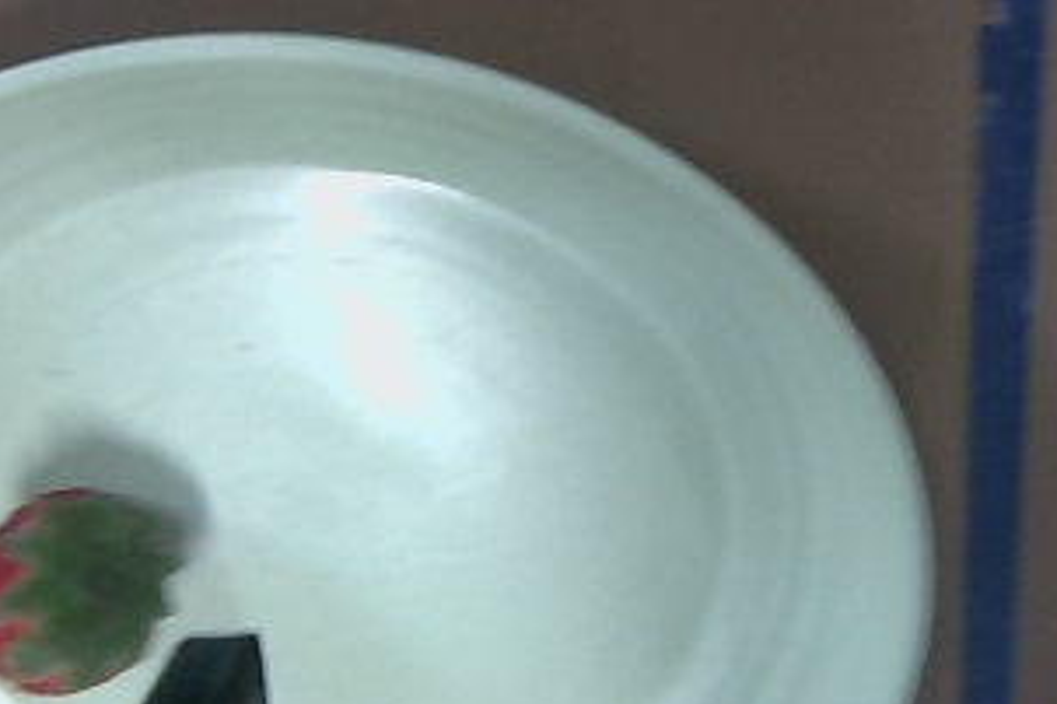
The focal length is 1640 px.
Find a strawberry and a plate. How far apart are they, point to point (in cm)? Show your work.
Strawberry: at (68, 583), depth ~ 24.8 cm
Plate: at (505, 425), depth ~ 26.0 cm
Difference in the image plane ~ 6.9 cm
Depth difference = 26.0 - 24.8 = 1.2 cm
Distance = sqrt(difference in the image plane**2 + depth difference**2) = sqrt(6.9**2 + 1.2**2) = 7.0 cm
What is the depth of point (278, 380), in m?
0.255
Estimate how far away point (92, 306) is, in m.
0.247
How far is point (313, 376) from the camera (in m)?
0.255
